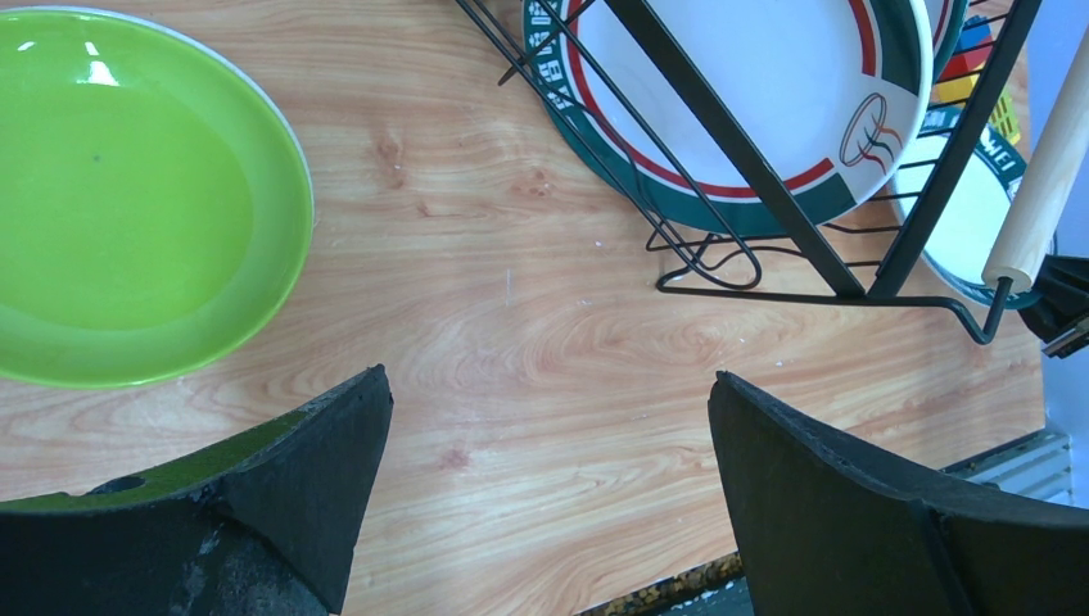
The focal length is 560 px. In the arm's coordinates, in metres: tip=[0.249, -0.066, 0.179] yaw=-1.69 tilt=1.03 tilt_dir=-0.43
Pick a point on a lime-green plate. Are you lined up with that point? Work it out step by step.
Lime-green plate: pixel (157, 193)
Where the gripper would land if it went straight down: (404, 360)
Gap right in the image ≈ -0.115 m
Gap up in the image ≈ 0.074 m
Image right, in the arm's axes = (cos(yaw), sin(yaw)) = (cos(-1.69), sin(-1.69)) = (-0.119, -0.993)
Image up, in the arm's axes = (-sin(yaw), cos(yaw)) = (0.993, -0.119)
Move = gap right × image right + gap up × image up = -0.115 × (-0.119, -0.993) + 0.074 × (0.993, -0.119) = (0.087, 0.105) m
Target = tip + move = (0.249, -0.066) + (0.087, 0.105) = (0.336, 0.039) m
Distance to move = √(0.087² + 0.105²) = 0.136 m
Lined up (within 0.02 m)? 0.136 ≥ 0.02, so no
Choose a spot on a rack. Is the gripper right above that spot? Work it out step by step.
Rack: pixel (686, 247)
Where the gripper would land if it went straight down: (404, 360)
Gap right in the image ≈ 0.191 m
Gap up in the image ≈ 0.079 m
Image right, in the arm's axes = (cos(yaw), sin(yaw)) = (cos(-1.69), sin(-1.69)) = (-0.119, -0.993)
Image up, in the arm's axes = (-sin(yaw), cos(yaw)) = (0.993, -0.119)
Move = gap right × image right + gap up × image up = 0.191 × (-0.119, -0.993) + 0.079 × (0.993, -0.119) = (0.056, -0.199) m
Target = tip + move = (0.249, -0.066) + (0.056, -0.199) = (0.305, -0.265) m
Distance to move = √(0.056² + (-0.199)²) = 0.207 m
Lined up (within 0.02 m)? 0.207 ≥ 0.02, so no
